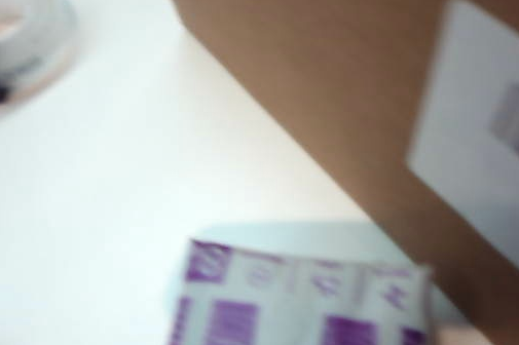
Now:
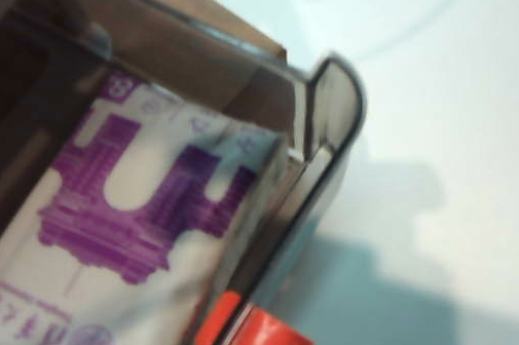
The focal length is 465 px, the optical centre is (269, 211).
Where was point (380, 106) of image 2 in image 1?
out of view
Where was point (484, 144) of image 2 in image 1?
out of view
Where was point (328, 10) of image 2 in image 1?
out of view
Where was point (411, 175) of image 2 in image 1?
out of view
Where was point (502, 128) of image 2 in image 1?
out of view
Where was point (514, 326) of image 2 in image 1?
out of view
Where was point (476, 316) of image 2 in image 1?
out of view
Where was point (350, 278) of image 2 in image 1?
out of view
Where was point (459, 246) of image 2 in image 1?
out of view
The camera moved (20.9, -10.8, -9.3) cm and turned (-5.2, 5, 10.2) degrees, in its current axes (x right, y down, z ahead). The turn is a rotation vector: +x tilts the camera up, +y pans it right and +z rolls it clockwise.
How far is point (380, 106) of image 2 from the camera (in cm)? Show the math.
Same point in image 1: out of view, so can't triangulate
Depth by eye ≈ 25.5 cm
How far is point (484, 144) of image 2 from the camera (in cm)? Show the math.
Same point in image 1: out of view, so can't triangulate
Depth by eye ≈ 24.2 cm
